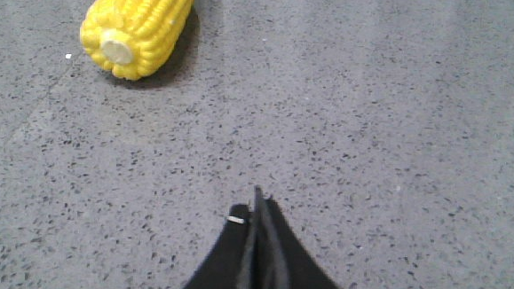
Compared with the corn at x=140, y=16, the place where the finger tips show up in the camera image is lower.
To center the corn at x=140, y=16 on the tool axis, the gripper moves 6.3 centimeters left and 3.8 centimeters up.
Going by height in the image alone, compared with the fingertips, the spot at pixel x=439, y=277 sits lower.
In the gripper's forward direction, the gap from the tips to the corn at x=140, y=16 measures 14.5 centimeters.
